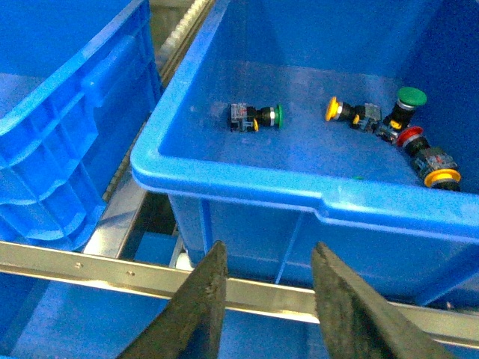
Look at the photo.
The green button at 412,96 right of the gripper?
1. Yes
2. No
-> 1
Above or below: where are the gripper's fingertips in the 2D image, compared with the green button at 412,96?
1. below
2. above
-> 1
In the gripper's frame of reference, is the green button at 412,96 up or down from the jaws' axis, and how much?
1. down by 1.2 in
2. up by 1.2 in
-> 1
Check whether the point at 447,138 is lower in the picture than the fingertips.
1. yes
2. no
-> 2
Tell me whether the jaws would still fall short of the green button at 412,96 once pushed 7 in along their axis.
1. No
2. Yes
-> 2
